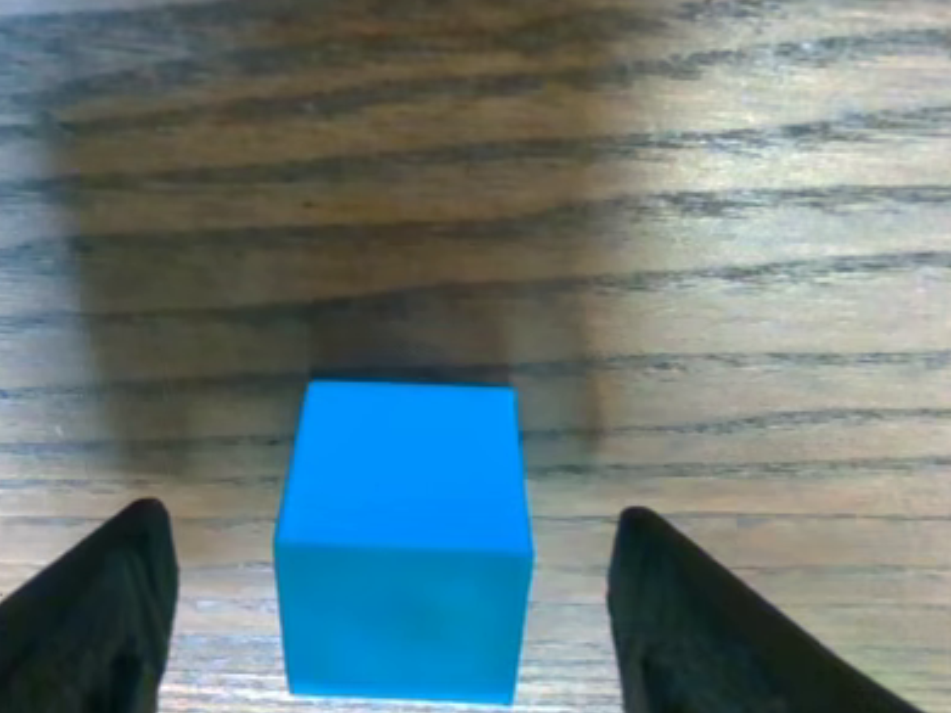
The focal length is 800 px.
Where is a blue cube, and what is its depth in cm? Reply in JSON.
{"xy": [404, 551], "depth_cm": 7.8}
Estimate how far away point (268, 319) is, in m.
0.10
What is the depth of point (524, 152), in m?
0.08
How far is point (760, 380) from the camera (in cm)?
9.6
